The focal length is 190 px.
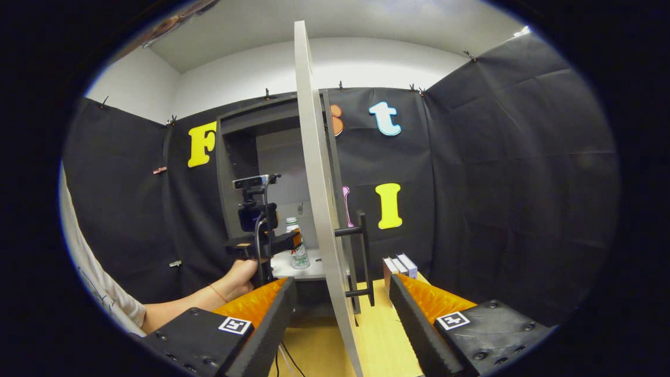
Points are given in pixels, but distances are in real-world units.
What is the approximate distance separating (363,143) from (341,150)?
0.428 ft

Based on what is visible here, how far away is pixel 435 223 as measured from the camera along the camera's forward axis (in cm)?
103.6

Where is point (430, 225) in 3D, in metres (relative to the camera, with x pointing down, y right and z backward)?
(0.252, 0.587, -1.038)

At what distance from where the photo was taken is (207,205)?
83.9 centimetres

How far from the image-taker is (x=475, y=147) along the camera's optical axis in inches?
28.43

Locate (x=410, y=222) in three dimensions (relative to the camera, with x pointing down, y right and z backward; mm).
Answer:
(228, 444, -1043)

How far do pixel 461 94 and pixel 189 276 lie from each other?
1.88 m

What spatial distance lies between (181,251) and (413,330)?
45.51 inches

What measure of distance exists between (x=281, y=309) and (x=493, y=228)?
3.063 feet

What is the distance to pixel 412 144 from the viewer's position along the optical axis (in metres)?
1.04

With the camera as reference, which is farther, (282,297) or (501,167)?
(501,167)

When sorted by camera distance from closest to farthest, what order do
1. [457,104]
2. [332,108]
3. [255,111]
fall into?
[255,111] → [457,104] → [332,108]

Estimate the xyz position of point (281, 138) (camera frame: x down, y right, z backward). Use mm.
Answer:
(-256, -243, -813)

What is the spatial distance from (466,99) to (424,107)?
1.213 feet

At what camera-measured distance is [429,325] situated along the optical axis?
2.38 inches

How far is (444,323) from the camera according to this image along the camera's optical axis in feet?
0.18

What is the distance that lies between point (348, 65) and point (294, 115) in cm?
96.2

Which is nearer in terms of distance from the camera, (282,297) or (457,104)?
(282,297)

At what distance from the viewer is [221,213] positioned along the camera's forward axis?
0.86 m

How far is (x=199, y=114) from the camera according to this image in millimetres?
852

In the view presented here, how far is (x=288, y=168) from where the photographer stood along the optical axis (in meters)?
0.82

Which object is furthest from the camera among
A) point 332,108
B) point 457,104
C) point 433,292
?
point 332,108
